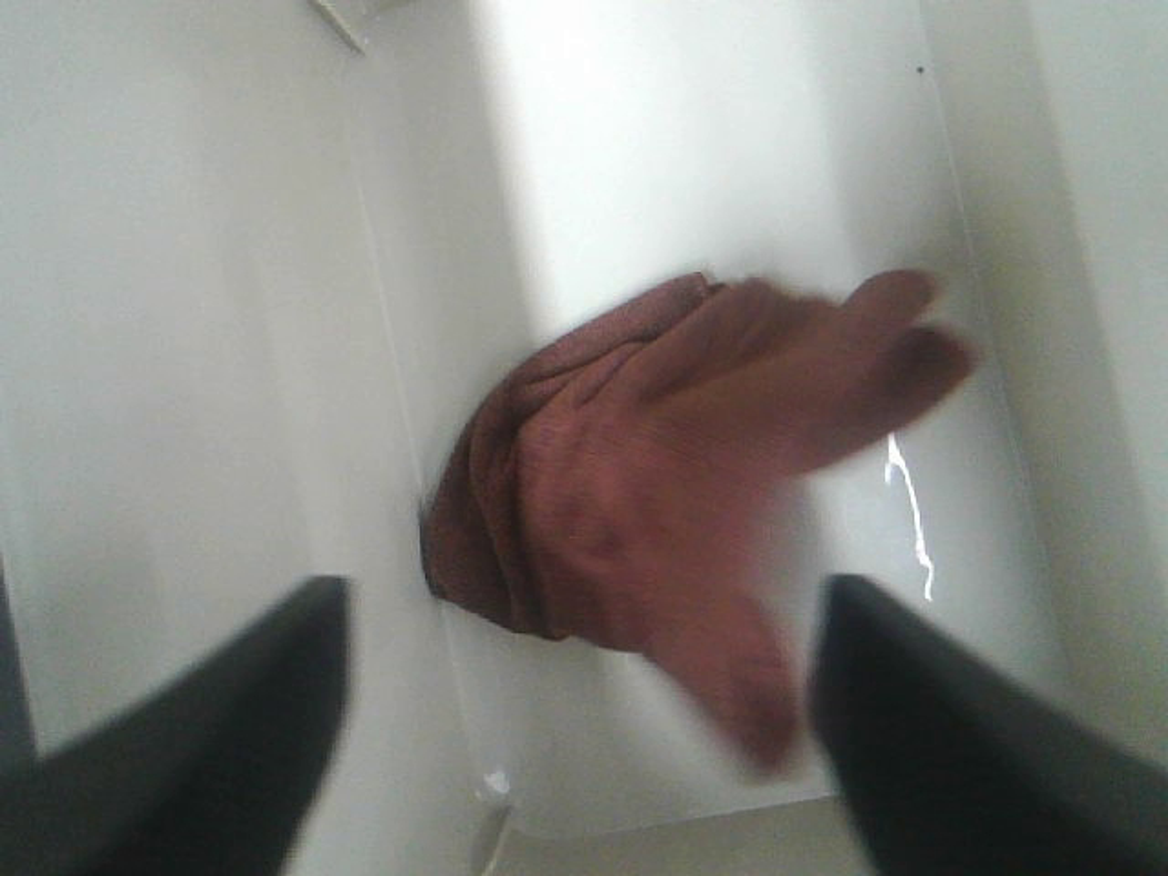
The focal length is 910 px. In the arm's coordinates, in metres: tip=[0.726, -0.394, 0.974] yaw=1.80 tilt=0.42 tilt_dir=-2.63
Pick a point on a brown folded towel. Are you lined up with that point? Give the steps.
Brown folded towel: at (621, 495)
Where the gripper would land: (642, 520)
Error right in the image ≈ -0.007 m
Error up in the image ≈ 0.009 m
Image right, in the arm's axes = (cos(yaw), sin(yaw)) = (cos(1.80), sin(1.80)) = (-0.227, 0.974)
Image up, in the arm's axes = (-sin(yaw), cos(yaw)) = (-0.974, -0.227)
Move = error right * image right + error up * image up = -0.007 * (-0.227, 0.974) + 0.009 * (-0.974, -0.227) = (-0.007, -0.009) m
Goal = tip + move = (0.726, -0.394) + (-0.007, -0.009) = (0.719, -0.403) m
Distance to move = sqrt((-0.007)^2 + (-0.009)^2) = 0.011 m
Lined up (within 0.02 m)? 0.011 < 0.02, so yes
